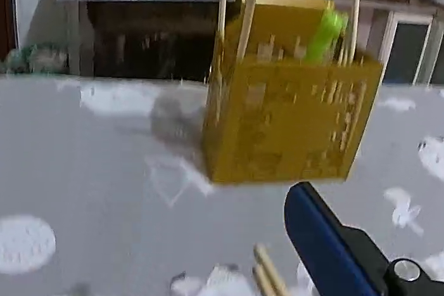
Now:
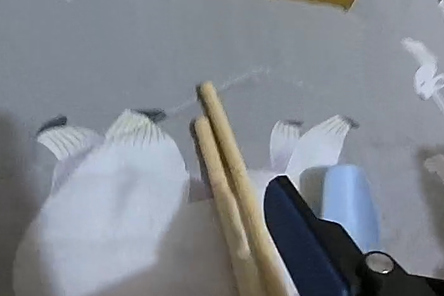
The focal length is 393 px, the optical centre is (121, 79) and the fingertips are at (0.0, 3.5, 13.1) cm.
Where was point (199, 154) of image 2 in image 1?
[258, 284]
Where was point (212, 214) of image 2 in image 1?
out of view
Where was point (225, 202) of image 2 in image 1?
out of view
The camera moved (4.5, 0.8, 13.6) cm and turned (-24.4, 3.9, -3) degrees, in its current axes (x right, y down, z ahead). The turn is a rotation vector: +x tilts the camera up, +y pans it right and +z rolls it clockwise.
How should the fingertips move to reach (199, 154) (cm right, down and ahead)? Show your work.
In image 1: (258, 284)
Lens distortion: too large to triangulate
Depth by eye ≈ 15.4 cm
Right of the camera = (x - centre x) × depth / focal length = (199 - 121) × 15.4 / 393 = 3.1 cm
Down from the camera = (y - centre y) × depth / focal length = (154 - 79) × 15.4 / 393 = 2.9 cm
Offset = (right, down, depth) - fingertips = (3.1, 2.9, 15.4) - (0.0, 3.5, 13.1) = (3.1, -0.6, 2.3) cm
Between the fingers? no
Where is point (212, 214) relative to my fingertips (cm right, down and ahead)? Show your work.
In image 1: out of view, so can't triangulate
Depth by eye ≈ 13.8 cm
Right of the camera ≈ 3.4 cm
Down from the camera ≈ 5.1 cm
Offset = (right, down, depth) - fingertips = (3.4, 5.1, 13.8) - (0.0, 3.5, 13.1) = (3.4, 1.6, 0.7) cm
Between the fingers? maybe
